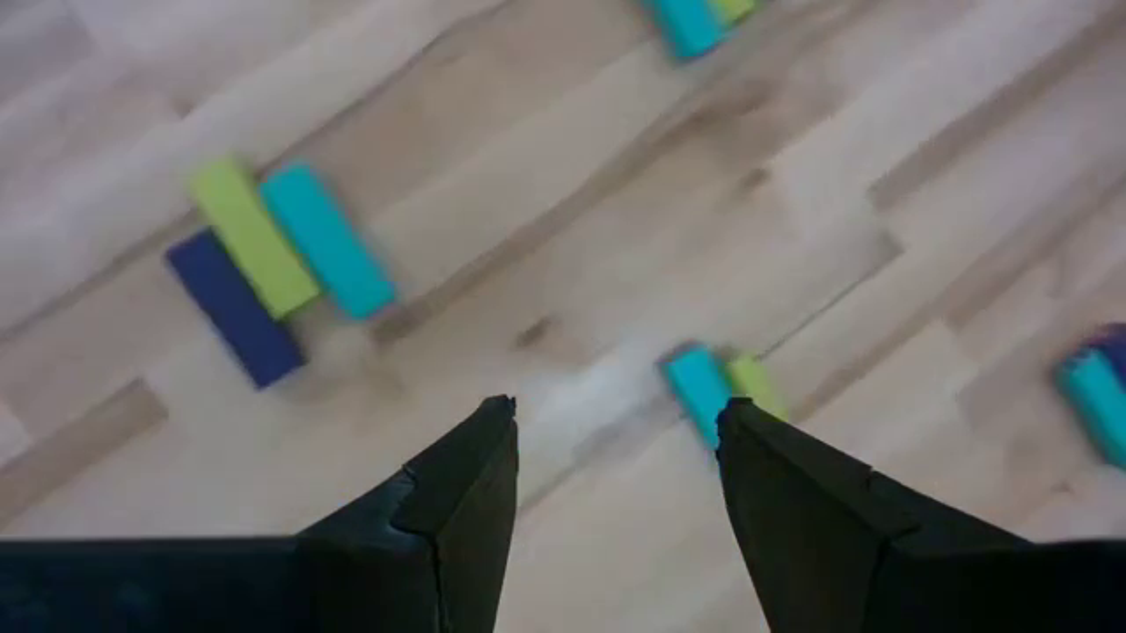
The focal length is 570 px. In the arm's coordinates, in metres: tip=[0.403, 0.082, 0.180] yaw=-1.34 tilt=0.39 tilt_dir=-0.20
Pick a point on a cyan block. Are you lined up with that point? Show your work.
Cyan block: at (694, 370)
Going straight down, the gripper lands at: (527, 361)
Error right in the picture ≈ 0.084 m
Error up in the picture ≈ -0.005 m
Picture right, in the arm's axes = (cos(yaw), sin(yaw)) = (cos(-1.34), sin(-1.34)) = (0.229, -0.973)
Picture up, in the arm's axes = (-sin(yaw), cos(yaw)) = (0.973, 0.229)
Move = error right · picture right + error up · picture up = 0.084 · (0.229, -0.973) + (-0.005) · (0.973, 0.229) = (0.014, -0.083) m
Goal = tip + move = (0.403, 0.082) + (0.014, -0.083) = (0.417, -0.001) m
Distance to move = √(0.014² + (-0.083)²) = 0.084 m
Lined up (within 0.02 m)? 0.084 ≥ 0.02, so no
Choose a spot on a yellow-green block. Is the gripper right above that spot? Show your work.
Yellow-green block: at (224, 190)
Going straight down, the gripper lands at: (527, 361)
Error right in the picture ≈ -0.139 m
Error up in the picture ≈ 0.080 m
Picture right, in the arm's axes = (cos(yaw), sin(yaw)) = (cos(-1.34), sin(-1.34)) = (0.229, -0.973)
Picture up, in the arm's axes = (-sin(yaw), cos(yaw)) = (0.973, 0.229)
Move = error right · picture right + error up · picture up = -0.139 · (0.229, -0.973) + 0.080 · (0.973, 0.229) = (0.046, 0.154) m
Goal = tip + move = (0.403, 0.082) + (0.046, 0.154) = (0.449, 0.236) m
Distance to move = √(0.046² + 0.154²) = 0.161 m
Lined up (within 0.02 m)? 0.161 ≥ 0.02, so no
